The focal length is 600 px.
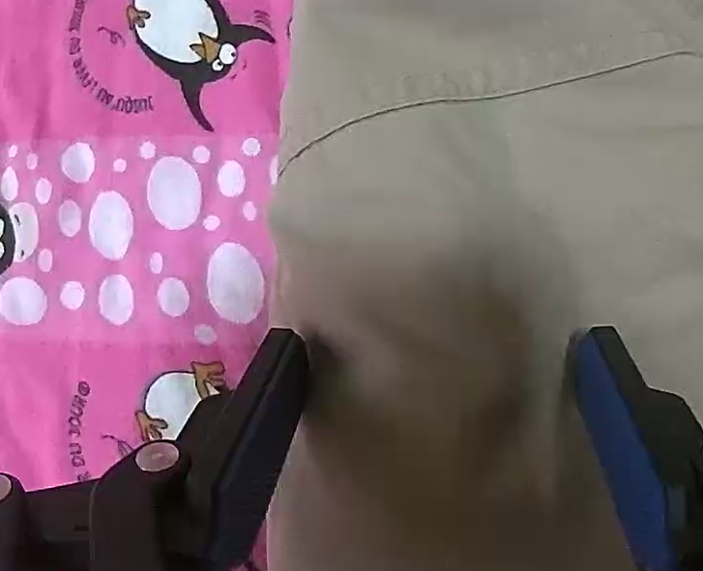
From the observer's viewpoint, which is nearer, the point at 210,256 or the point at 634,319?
the point at 634,319

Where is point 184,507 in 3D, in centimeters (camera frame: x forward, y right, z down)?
(7.7, -2.4, 3.1)

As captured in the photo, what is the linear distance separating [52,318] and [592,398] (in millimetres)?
156

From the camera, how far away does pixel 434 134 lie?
0.383ft

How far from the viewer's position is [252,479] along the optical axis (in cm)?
9.0

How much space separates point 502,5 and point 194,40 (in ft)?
0.383

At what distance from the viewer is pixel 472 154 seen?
4.54 inches

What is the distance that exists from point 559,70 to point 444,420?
0.260ft

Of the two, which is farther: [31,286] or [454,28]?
[31,286]

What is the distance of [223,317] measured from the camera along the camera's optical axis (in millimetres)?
179

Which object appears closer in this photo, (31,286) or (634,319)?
(634,319)

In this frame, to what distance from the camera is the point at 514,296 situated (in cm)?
11.2

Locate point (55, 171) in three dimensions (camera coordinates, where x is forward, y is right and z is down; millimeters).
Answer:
(183, -102, -34)

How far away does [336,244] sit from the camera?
119mm

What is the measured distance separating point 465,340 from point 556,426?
0.081ft

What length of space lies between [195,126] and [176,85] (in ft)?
0.055

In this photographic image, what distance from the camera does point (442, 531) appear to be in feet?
0.370

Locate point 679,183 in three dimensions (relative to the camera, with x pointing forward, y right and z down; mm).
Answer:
(119, 74, -22)

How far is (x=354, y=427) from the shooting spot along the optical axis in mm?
118

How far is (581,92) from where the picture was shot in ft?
0.391

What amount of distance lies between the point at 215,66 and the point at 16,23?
8.2 centimetres
